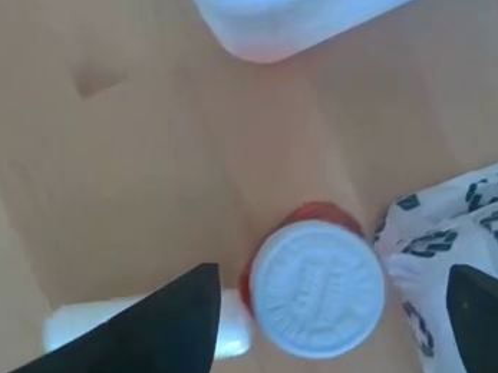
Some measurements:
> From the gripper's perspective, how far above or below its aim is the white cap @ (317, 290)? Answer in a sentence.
The vertical component of the white cap @ (317, 290)'s offset from the gripper axis, in the wrist image, is 3 millimeters up.
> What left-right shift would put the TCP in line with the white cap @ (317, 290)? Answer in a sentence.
The left/right displacement of the white cap @ (317, 290) relative to the tool tip is 5 millimeters to the left.
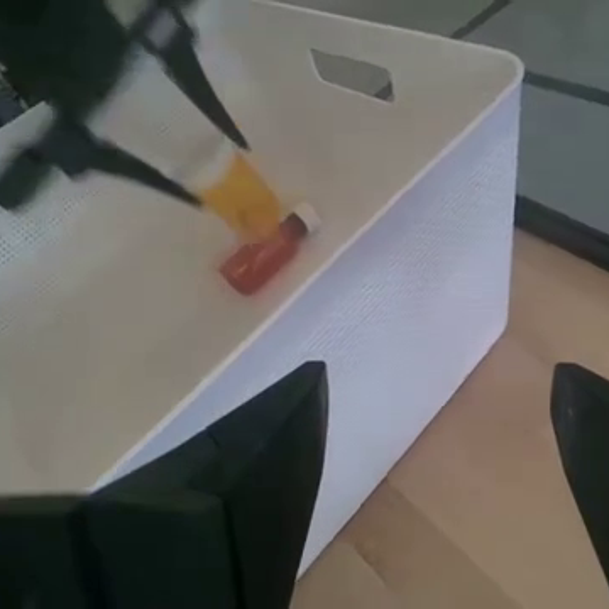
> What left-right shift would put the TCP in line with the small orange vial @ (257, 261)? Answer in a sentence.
The left/right displacement of the small orange vial @ (257, 261) relative to the tool tip is 130 millimeters to the left.
